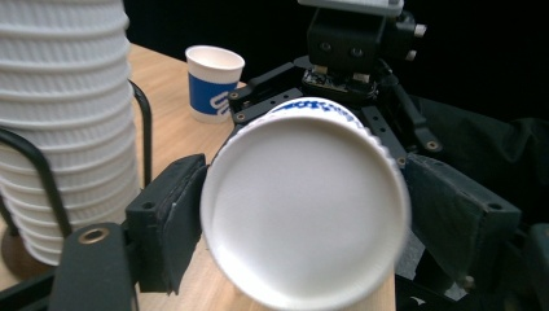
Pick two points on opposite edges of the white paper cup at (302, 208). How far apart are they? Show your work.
Physical span ≈ 5.8 cm
Edge pixels: (239, 132), (372, 292)
Span in the image = √((372 − 239)² + (292 − 132)²) = 208 px
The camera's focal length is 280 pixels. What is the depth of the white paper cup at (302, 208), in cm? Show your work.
Distance from the camera = focal length × physical span ÷ span in the image = 280 × 5.8 ÷ 208 = 7.8 cm
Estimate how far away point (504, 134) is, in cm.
27.6
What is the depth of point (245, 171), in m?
0.081
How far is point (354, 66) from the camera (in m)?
0.165
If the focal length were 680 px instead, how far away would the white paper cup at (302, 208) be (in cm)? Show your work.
Distance from the camera = focal length × physical span ÷ span in the image = 680 × 5.8 ÷ 208 = 19.0 cm
